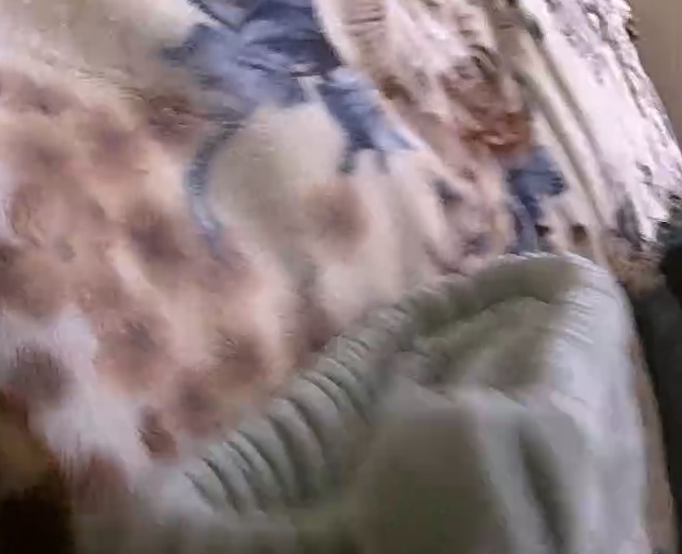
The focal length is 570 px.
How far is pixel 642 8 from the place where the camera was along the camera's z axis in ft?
5.013

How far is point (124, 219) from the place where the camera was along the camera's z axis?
0.405 feet

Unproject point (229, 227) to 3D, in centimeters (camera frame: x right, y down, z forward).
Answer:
(-2.9, -1.4, 14.6)

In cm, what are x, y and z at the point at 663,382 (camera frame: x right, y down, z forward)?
(28.6, 7.7, 43.8)

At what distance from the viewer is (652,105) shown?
1.204 meters

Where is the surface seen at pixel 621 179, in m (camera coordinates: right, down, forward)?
(0.306, -0.125, 0.572)

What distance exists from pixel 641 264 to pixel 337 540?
1.480ft

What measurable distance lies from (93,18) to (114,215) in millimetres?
63

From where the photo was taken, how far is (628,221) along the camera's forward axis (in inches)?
21.11

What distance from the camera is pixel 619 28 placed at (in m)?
1.272

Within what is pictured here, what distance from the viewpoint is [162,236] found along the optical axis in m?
0.130

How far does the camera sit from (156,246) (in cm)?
12.8

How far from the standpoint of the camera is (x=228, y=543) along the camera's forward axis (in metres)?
0.081

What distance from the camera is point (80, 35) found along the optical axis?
130mm
